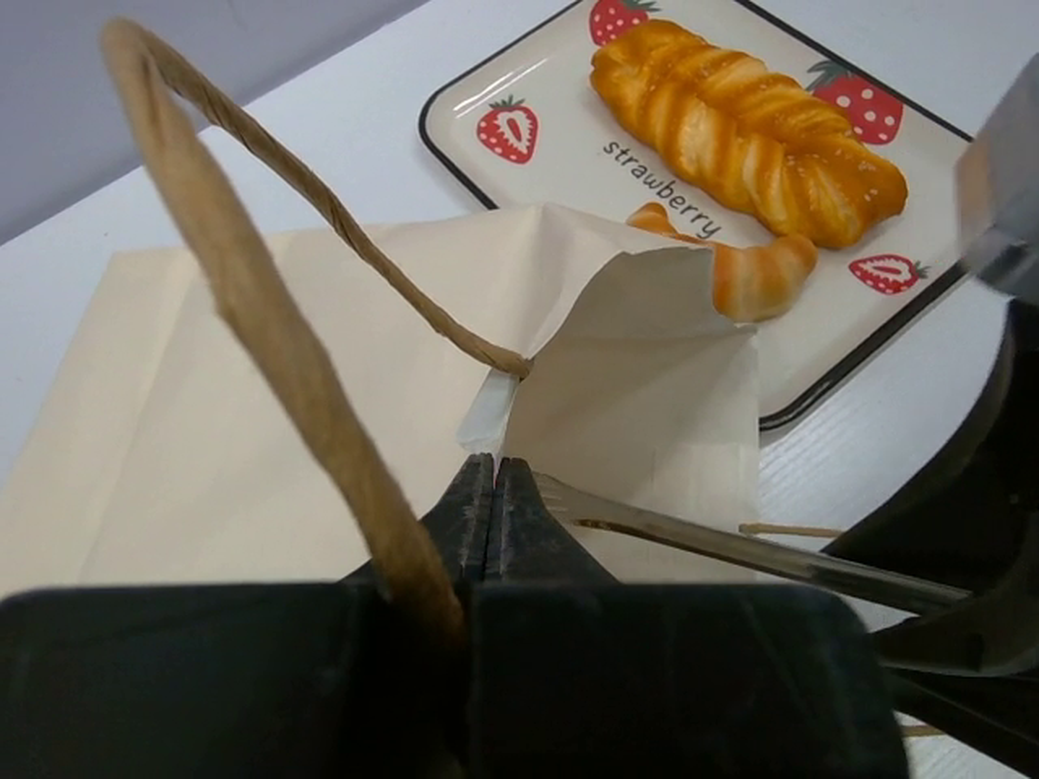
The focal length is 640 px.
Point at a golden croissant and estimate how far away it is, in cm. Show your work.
Position in the image: (737, 129)
Edges: (602, 47), (882, 218)
Apparent size = sqrt((882 - 602)**2 + (218 - 47)**2) = 328 px
True size ~ 22.3 cm
Distance = focal length * true size / apparent size = 640 * 22.3 / 328 = 43.5 cm
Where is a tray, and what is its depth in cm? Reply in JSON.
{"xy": [575, 161], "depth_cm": 45.8}
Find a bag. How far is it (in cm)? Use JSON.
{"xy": [168, 469], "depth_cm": 37.3}
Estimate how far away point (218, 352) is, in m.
0.399
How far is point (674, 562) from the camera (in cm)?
29.4
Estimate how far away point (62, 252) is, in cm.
49.0
